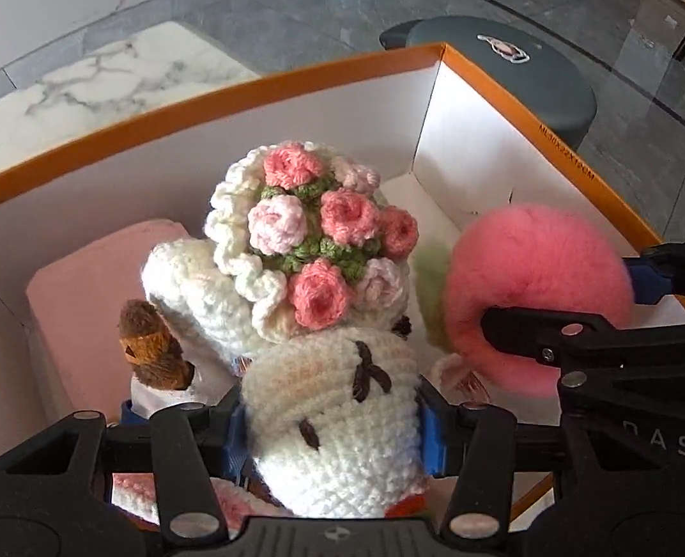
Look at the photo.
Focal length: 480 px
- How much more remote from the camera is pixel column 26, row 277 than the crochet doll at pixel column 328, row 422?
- 10.1 cm
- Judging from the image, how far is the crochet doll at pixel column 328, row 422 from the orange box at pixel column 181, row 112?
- 15.7 cm
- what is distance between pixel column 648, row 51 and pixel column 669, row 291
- 217.4 cm
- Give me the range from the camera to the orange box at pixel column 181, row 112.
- 19.5 cm
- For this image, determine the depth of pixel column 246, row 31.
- 120.6 cm
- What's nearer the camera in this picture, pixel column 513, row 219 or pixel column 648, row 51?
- pixel column 513, row 219
